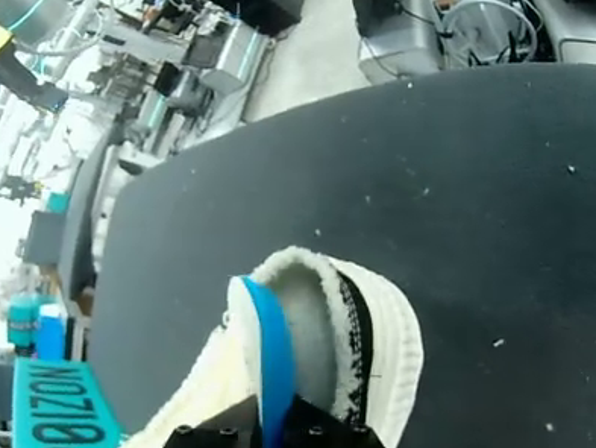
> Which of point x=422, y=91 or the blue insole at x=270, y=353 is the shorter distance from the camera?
blue insole at x=270, y=353
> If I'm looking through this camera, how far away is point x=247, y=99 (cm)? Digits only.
178.1
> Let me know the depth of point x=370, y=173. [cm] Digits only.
16.8
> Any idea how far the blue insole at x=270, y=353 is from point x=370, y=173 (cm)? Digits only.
11.2
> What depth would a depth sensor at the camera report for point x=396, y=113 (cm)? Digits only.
16.8
